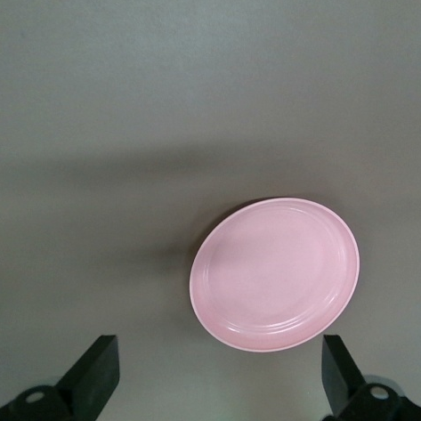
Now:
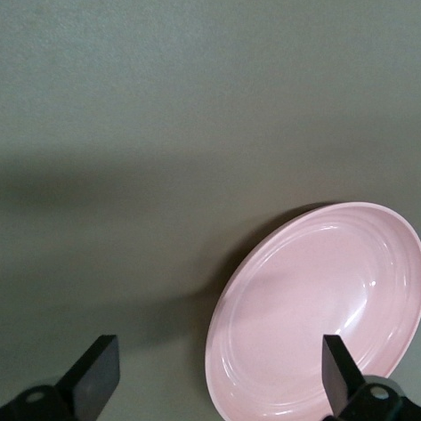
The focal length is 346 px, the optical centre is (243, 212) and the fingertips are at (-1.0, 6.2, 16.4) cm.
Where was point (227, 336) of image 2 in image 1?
[206, 275]
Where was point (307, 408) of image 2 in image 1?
[269, 335]
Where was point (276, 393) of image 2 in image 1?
[246, 321]
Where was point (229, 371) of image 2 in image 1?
[209, 300]
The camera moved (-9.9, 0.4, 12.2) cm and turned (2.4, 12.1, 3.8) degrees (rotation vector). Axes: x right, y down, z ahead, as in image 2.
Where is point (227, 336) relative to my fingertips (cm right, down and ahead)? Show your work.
Match in image 1: (206, 275)
Lens distortion: small
Corrected for the turn = (206, 275) rotated by (-2.4, -12.1, -3.8) degrees = (134, 298)
Parallax in x = 134 - 227 = -93 px
Pixels from centre = 134 - 243 = -109 px
Depth = (focal length × move right - pixels from centre × move ahead) / parallax = (346 × (-9.9) - (-109) × 12.2) / (-93) = (-3425.4 - (-1329.8)) / (-93) = -2095.6 / (-93) = 22.5 cm
Right of the camera = (x - centre x) × depth / focal length = (227 - 243) × 22.5 / 346 = -1.0 cm
Down from the camera = (y - centre y) × depth / focal length = (336 - 212) × 22.5 / 346 = 8.1 cm
From the fingertips = (right, down, depth) - fingertips = (-1.0, 8.1, 22.5) - (-1.0, 6.2, 16.4) = (0.0, 1.9, 6.1) cm
Would closing now pinch that exact spot? no
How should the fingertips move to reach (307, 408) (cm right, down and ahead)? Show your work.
Match in image 1: (269, 335)
Lens distortion: small
Corrected for the turn = (269, 335) rotated by (-2.4, -12.1, -3.8) degrees = (204, 353)
Parallax in x = 204 - 307 = -103 px
Pixels from centre = 204 - 243 = -39 px
Depth = (focal length × move right - pixels from centre × move ahead) / parallax = (346 × (-9.9) - (-39) × 12.2) / (-103) = (-3425.4 - (-475.8)) / (-103) = -2949.6 / (-103) = 28.6 cm
Right of the camera ≈ 5.4 cm
Down from the camera ≈ 16.4 cm
From the fingertips = (right, down, depth) - fingertips = (5.4, 16.4, 28.6) - (-1.0, 6.2, 16.4) = (6.4, 10.2, 12.2) cm
Would closing now pinch that exact spot? no
